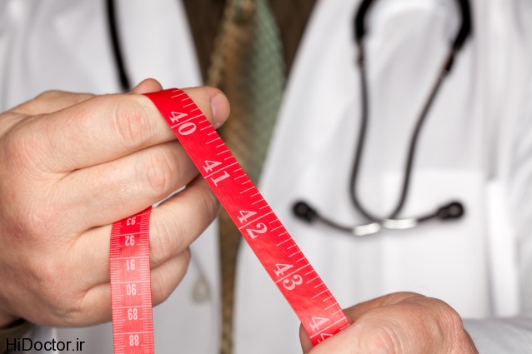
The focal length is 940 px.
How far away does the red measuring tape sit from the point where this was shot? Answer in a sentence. The image puts the red measuring tape at a depth of 0.376 meters.
